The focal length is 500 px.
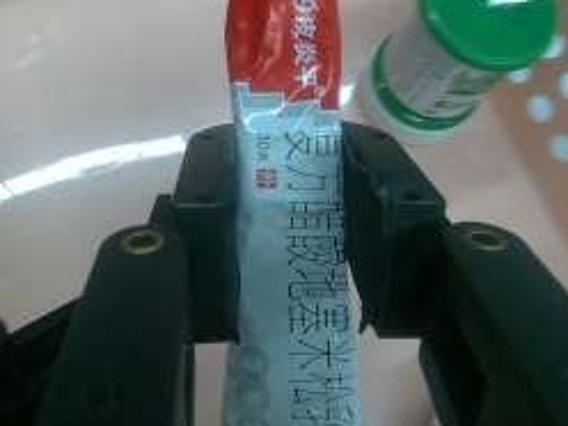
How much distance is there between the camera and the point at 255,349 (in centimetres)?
9.1

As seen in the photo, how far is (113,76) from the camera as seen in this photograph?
0.169 meters

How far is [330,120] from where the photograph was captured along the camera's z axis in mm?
95

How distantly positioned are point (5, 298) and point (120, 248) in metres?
0.095

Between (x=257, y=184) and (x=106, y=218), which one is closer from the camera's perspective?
(x=257, y=184)

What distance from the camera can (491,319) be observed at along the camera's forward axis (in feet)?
0.206

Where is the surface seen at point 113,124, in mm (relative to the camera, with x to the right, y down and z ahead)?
(-58, -30, 165)

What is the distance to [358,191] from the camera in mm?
92

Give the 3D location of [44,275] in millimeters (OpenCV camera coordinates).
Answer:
(-74, 20, 151)

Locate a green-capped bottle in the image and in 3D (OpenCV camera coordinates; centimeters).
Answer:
(452, 40), at (4.3, -4.5, 12.9)

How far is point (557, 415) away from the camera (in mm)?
50

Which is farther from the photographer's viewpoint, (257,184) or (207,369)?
(207,369)

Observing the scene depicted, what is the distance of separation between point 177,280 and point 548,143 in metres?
0.147

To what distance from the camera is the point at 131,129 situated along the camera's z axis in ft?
0.544

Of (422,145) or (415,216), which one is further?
(422,145)

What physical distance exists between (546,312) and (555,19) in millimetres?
103

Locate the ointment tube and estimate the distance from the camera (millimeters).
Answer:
(287, 188), 97 millimeters

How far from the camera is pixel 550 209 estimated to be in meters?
0.179
